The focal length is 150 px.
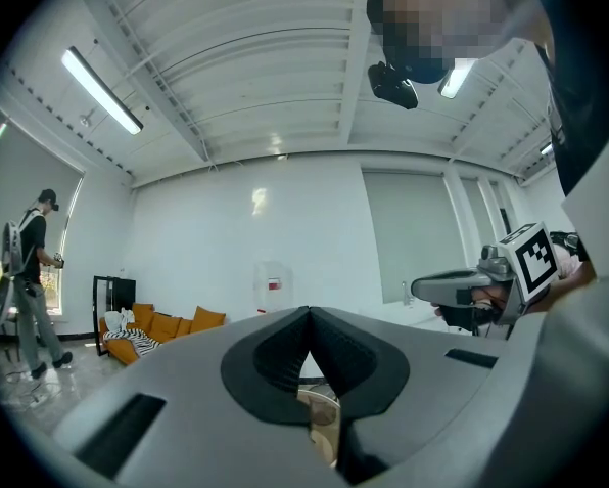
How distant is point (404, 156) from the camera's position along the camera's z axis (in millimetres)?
1827

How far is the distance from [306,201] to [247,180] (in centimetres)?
84.8

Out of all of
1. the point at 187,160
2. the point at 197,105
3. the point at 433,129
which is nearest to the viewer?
the point at 197,105

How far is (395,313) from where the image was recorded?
1.40 metres

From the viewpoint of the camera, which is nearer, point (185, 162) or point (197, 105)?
point (197, 105)

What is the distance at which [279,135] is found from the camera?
1722 millimetres

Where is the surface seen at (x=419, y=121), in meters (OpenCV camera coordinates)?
(1.513, -1.583, 1.368)

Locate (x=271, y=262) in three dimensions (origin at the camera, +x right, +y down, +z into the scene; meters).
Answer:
(-0.304, 0.171, 1.397)

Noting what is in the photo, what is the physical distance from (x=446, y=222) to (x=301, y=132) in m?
2.42

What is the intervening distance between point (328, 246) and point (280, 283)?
0.64 metres

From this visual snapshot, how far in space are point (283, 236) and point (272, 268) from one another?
17.38 inches

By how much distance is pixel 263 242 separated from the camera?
1.69m

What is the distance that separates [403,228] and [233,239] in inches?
83.47

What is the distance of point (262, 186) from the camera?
184.4 centimetres

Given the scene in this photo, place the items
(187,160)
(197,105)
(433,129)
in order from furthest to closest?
(187,160), (433,129), (197,105)

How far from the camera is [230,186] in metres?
1.88

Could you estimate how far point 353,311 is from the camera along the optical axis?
4.915 ft

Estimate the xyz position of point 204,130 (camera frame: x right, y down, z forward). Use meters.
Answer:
(-1.270, -1.410, 1.453)

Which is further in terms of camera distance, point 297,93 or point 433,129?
point 433,129

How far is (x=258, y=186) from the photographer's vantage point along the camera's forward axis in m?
1.85

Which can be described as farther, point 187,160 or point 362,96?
point 187,160

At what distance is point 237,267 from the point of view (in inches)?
64.95

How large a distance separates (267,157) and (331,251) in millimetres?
1565
